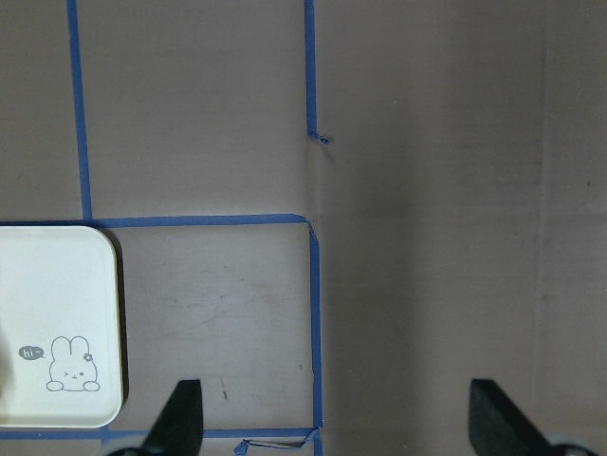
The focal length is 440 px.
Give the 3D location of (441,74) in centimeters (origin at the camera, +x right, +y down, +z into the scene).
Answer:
(13.8, -15.8, 44.7)

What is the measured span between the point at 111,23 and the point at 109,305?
0.294 meters

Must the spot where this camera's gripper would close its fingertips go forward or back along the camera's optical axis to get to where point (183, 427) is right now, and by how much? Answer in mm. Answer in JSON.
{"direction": "back", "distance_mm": 37}

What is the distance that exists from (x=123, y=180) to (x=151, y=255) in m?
0.083

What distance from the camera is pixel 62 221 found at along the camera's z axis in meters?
0.469

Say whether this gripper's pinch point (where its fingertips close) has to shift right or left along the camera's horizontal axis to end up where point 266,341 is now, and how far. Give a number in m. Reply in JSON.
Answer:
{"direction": "left", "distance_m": 0.056}

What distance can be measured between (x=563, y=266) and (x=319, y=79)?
325 millimetres

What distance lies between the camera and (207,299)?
477 mm

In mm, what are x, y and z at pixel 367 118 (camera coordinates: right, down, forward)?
(63, -115, 453)

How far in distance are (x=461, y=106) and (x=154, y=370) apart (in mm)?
433

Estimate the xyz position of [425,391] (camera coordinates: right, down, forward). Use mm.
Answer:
(132, 178, 485)

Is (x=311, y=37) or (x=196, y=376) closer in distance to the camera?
(x=311, y=37)

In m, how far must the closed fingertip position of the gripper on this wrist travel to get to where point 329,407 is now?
0.357

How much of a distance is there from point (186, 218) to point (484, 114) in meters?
0.328

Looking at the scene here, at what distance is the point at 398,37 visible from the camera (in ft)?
1.455

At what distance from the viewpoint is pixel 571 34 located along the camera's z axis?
442 millimetres

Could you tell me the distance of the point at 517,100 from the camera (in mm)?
449

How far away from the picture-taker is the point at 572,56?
44.4cm

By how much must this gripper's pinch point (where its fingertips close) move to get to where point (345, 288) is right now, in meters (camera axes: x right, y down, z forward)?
(0.030, 0.005, 0.313)

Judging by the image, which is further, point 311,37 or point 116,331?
point 116,331

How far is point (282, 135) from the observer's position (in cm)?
45.6

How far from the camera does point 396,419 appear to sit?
489 mm

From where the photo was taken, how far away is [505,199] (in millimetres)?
461

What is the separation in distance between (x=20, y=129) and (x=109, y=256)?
0.161m
